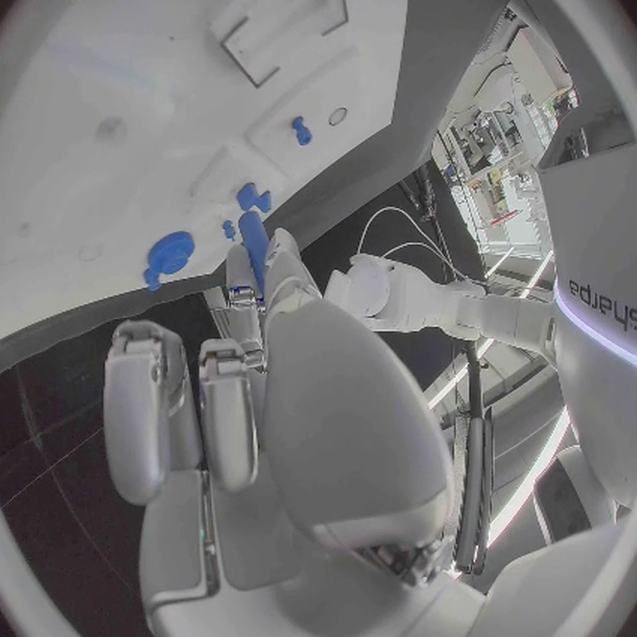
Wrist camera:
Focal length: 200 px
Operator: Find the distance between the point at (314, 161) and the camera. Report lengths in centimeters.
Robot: 24.2 cm.
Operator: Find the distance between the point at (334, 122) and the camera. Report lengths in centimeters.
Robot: 18.3 cm.
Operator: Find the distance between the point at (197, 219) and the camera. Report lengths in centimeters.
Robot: 20.1 cm.
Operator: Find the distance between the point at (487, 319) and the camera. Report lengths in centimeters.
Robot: 37.9 cm.
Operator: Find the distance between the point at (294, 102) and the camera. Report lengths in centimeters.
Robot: 13.3 cm.
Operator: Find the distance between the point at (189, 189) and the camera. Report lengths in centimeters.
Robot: 15.3 cm.
